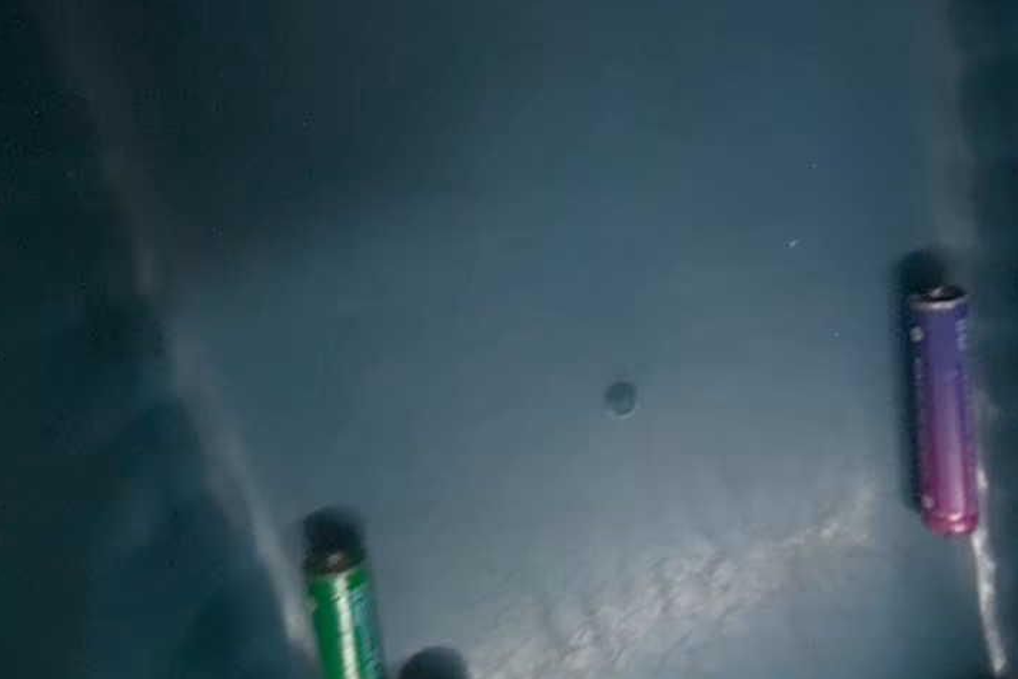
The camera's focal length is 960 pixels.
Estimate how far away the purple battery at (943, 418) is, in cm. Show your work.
Real size ≈ 4.6 cm
Edges: (936, 286), (950, 535)
Size in pixels = √((950 − 936)² + (535 − 286)²) = 249 px
Distance = focal length × real size / size in pixels = 960 × 4.6 / 249 = 17.7 cm
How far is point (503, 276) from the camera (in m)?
0.16
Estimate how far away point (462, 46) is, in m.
0.15
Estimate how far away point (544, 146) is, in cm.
15.6
